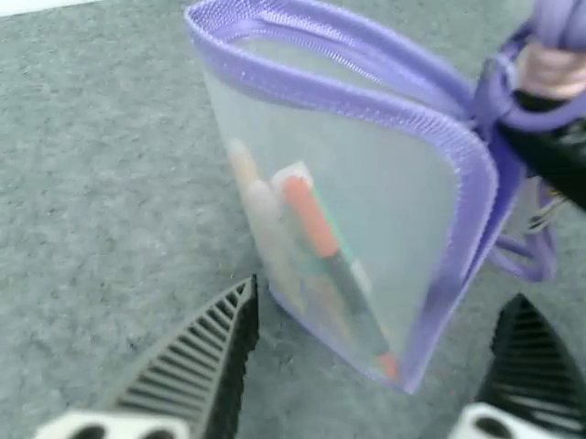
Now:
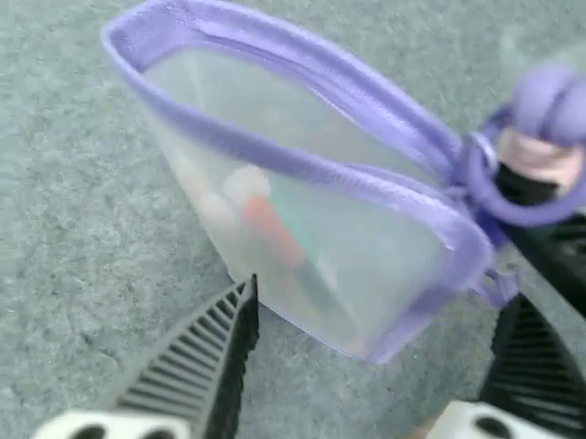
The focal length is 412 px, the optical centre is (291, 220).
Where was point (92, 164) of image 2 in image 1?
[143, 183]
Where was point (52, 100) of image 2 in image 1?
[110, 127]
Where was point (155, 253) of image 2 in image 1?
[198, 265]
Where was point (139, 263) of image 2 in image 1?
[183, 274]
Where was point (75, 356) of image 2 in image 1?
[120, 360]
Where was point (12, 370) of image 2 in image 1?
[61, 373]
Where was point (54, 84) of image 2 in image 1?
[112, 114]
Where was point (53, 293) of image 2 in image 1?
[102, 300]
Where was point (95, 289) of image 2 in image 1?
[141, 297]
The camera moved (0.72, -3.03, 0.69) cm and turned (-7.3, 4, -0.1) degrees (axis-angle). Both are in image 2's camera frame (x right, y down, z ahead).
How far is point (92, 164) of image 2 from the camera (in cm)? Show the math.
Match in image 1: (143, 183)
Lens distortion: small
With the camera's turn undone = (143, 183) rotated by (7.3, -4, 0.1) degrees = (106, 127)
Parallax in y = 127 - 164 = -37 px
Pixels from centre = 127 - 220 = -93 px
Depth = (focal length * move down - pixels from centre * move ahead) / parallax = (412 * (-3.03) - (-93) * 0.69) / (-37) = (-1248.36 - (-64.17)) / (-37) = -1184.19 / (-37) = 32.0 cm
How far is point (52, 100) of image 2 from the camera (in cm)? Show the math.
Match in image 1: (110, 127)
Lens distortion: small
With the camera's turn undone = (110, 127) rotated by (7.3, -4, 0.1) degrees = (67, 65)
Parallax in y = 65 - 100 = -35 px
Pixels from centre = 65 - 220 = -155 px
Depth = (focal length * move down - pixels from centre * move ahead) / parallax = (412 * (-3.03) - (-155) * 0.69) / (-35) = (-1248.36 - (-106.95)) / (-35) = -1141.41 / (-35) = 32.6 cm
